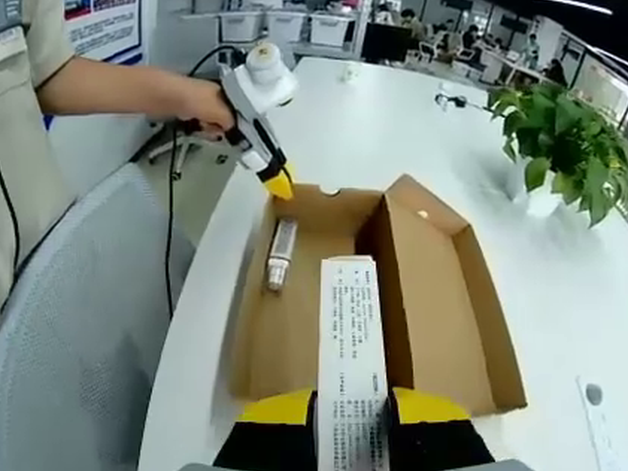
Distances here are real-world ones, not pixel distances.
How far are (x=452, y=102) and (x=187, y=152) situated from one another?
5.725 feet

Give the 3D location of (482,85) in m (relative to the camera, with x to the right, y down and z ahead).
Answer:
(2.723, -2.587, 4.295)

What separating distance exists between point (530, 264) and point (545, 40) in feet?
21.976

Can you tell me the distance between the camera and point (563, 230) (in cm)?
56.5

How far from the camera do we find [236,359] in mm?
254

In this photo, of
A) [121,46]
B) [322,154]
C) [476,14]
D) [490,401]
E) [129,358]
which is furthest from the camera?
[476,14]

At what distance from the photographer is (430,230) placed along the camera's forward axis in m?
0.445

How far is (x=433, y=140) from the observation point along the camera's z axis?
0.794m

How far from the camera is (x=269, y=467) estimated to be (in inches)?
2.46

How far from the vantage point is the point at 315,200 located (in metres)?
0.433

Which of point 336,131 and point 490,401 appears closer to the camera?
point 490,401

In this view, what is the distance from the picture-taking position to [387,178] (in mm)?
623

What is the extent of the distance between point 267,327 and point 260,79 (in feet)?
0.925

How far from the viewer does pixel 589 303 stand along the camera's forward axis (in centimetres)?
40.9

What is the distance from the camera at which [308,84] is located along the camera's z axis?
3.497 feet

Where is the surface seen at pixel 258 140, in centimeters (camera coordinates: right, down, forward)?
(-6.8, -11.4, 36.4)

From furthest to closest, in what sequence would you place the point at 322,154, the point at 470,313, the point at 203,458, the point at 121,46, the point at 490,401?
the point at 121,46, the point at 322,154, the point at 470,313, the point at 490,401, the point at 203,458

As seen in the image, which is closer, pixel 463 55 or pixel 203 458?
pixel 203 458

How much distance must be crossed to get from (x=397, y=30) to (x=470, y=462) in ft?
9.843

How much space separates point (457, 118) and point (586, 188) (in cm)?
67.5

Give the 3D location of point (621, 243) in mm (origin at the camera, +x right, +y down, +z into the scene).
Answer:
(848, 6, 562)

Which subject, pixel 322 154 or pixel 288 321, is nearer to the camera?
pixel 288 321

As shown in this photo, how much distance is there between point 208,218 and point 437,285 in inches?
57.66
